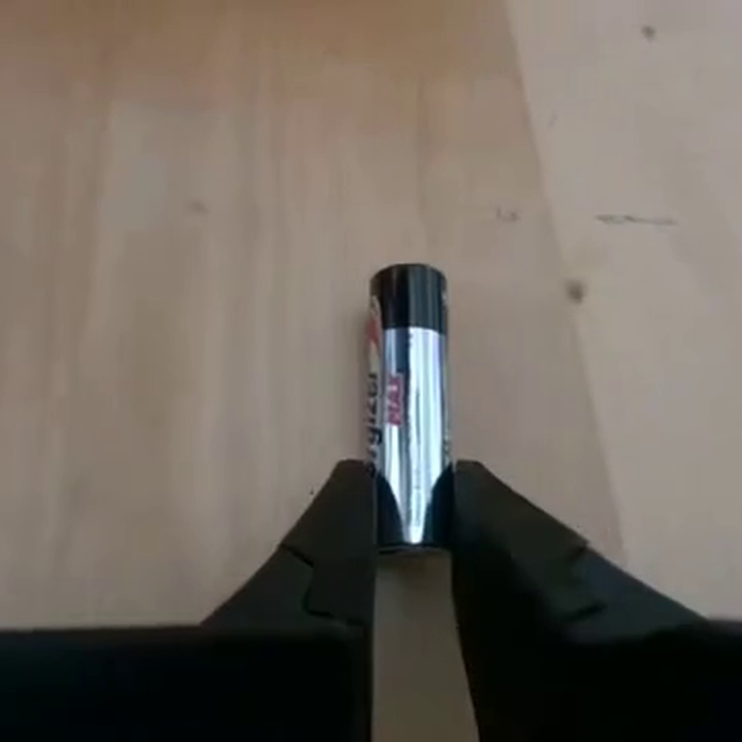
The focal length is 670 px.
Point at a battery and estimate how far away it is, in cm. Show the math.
Pixel: (409, 431)
Opposite edges: (405, 264), (412, 546)
Span in the image = sqrt((412 - 405)**2 + (546 - 264)**2) = 282 px
True span ~ 4.6 cm
Distance = focal length * true span / span in the image = 670 * 4.6 / 282 = 10.9 cm
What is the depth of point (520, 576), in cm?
6.9
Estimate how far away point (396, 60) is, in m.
0.14
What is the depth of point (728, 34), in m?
0.16
